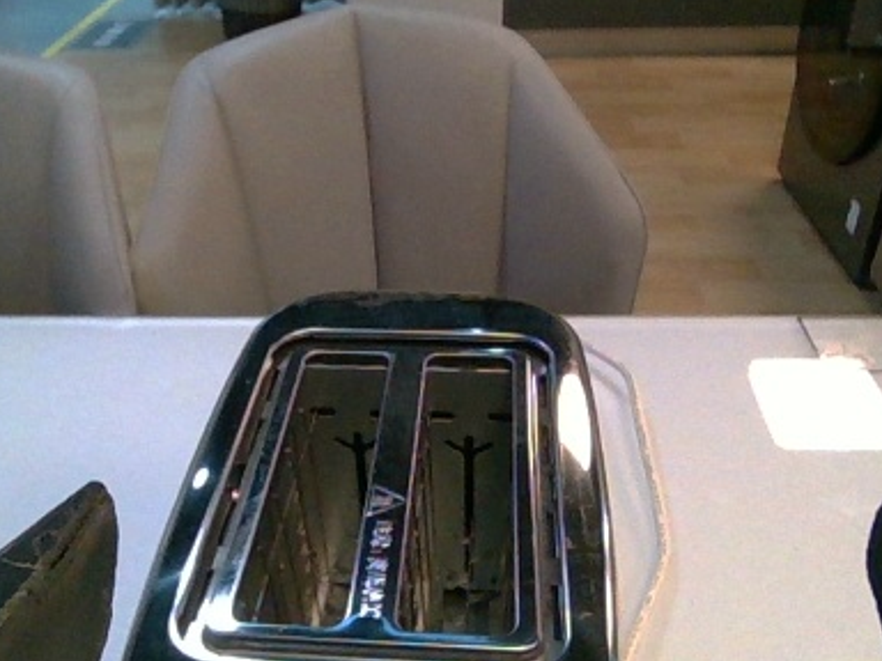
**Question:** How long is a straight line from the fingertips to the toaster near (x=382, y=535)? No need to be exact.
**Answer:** That's about 21 centimetres.

